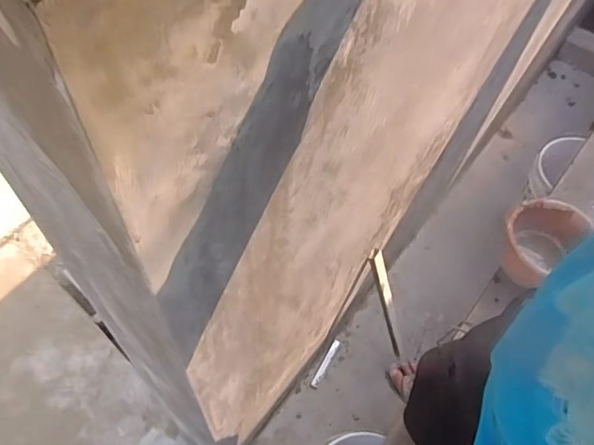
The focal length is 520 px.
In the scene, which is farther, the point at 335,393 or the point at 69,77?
the point at 335,393

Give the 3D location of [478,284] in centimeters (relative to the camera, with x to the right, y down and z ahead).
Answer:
(64.3, 22.4, 186.3)

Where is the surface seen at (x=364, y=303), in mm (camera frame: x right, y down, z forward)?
(222, 272, 1703)

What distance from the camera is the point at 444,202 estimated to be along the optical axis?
1.900 meters

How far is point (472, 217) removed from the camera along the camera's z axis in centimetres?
190.8

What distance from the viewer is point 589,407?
0.300 metres

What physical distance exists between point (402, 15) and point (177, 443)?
54.41 inches

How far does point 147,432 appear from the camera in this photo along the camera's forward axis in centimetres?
148.8

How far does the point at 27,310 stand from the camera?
67.44 inches

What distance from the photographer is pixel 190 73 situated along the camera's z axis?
289 millimetres

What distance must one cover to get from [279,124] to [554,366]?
0.264m

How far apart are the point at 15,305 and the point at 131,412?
590 mm

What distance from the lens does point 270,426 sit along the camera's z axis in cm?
151.0

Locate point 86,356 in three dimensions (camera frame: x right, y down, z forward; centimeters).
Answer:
(-69.3, 44.2, 162.2)

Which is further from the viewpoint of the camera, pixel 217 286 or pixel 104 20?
pixel 217 286

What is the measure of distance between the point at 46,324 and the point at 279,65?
5.392 feet

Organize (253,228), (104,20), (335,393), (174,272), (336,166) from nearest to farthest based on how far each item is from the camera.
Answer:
(104,20), (174,272), (253,228), (336,166), (335,393)

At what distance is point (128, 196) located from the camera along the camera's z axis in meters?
0.301

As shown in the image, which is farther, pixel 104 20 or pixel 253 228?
pixel 253 228

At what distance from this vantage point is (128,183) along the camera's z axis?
29.4 centimetres

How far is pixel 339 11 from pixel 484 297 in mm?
1154

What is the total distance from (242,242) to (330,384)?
1207 millimetres

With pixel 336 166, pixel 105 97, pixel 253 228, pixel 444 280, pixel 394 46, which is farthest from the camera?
pixel 444 280
